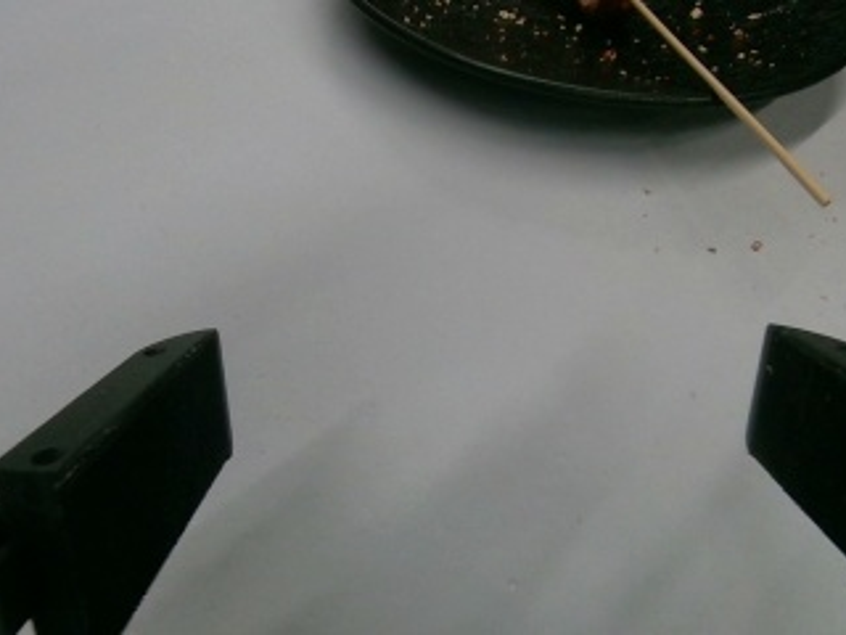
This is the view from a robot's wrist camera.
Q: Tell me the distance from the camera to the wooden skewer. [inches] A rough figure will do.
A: 7
